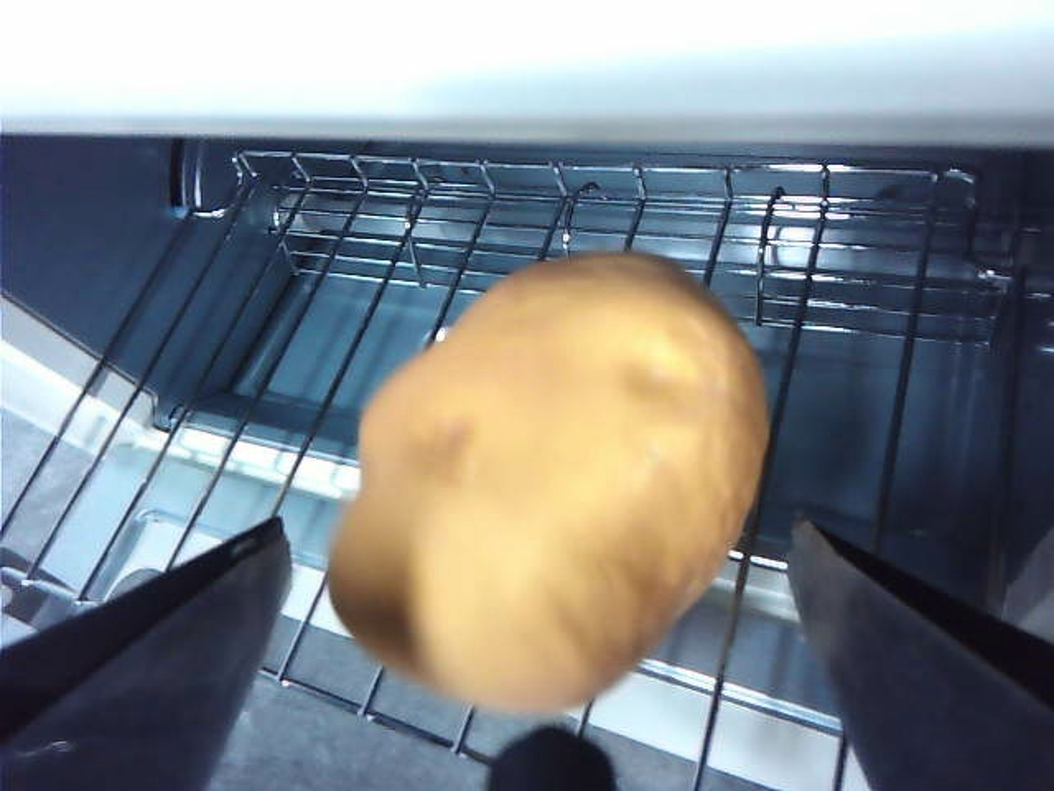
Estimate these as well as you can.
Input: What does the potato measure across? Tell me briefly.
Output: 7.1cm, roughly.
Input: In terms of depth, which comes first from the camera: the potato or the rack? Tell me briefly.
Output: The potato, by the look of it.
